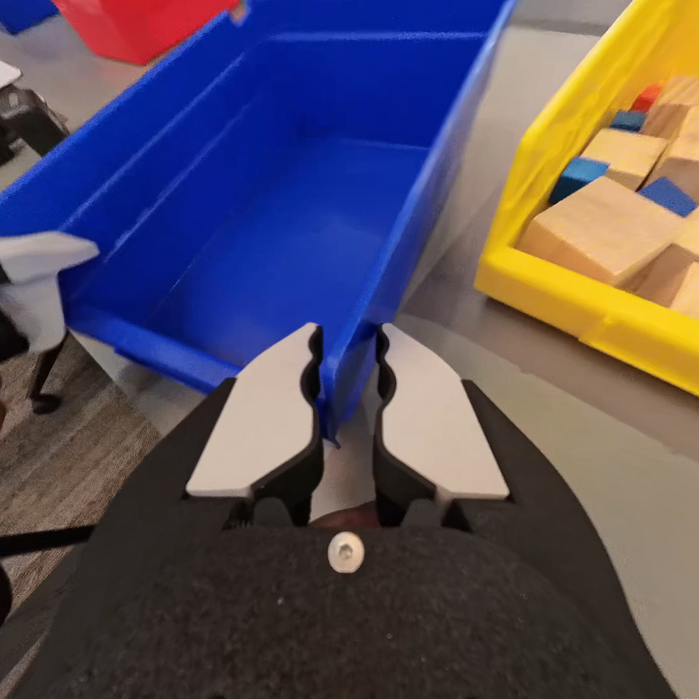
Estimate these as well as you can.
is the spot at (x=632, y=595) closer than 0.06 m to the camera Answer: no
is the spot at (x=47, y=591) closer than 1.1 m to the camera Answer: yes
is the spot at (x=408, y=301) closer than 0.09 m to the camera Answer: no
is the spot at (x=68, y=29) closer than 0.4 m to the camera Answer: no
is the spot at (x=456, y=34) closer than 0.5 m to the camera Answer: yes
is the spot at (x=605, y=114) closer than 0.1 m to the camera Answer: no
